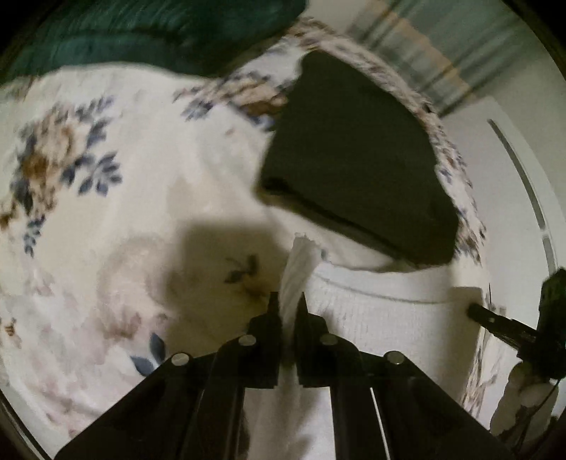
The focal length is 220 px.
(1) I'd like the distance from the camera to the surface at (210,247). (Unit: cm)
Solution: approximately 18.5 cm
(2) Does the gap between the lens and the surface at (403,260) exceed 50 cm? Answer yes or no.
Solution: no
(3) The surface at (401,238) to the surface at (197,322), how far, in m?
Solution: approximately 0.240 m
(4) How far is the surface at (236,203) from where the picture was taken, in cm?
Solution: approximately 21.0 cm
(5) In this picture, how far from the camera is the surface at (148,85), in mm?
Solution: approximately 201 mm
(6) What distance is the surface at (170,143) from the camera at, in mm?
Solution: approximately 195 mm
